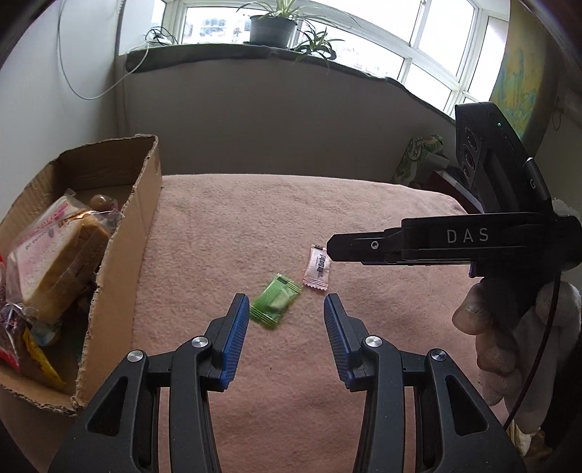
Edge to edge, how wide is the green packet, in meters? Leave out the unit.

0.022

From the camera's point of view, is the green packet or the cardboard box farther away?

cardboard box

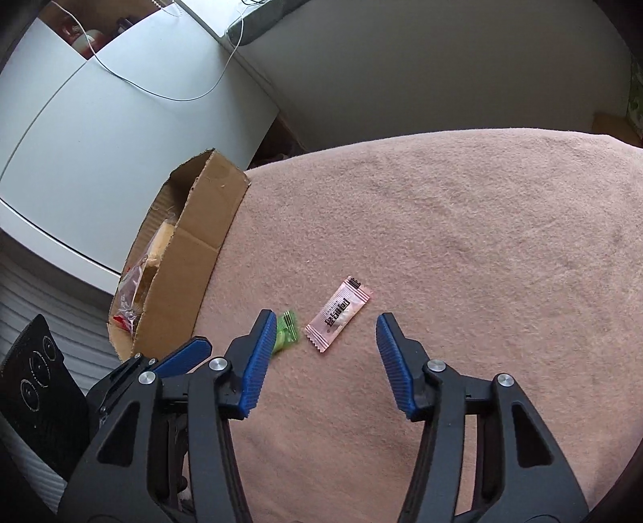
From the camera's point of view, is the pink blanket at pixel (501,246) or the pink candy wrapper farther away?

pink candy wrapper

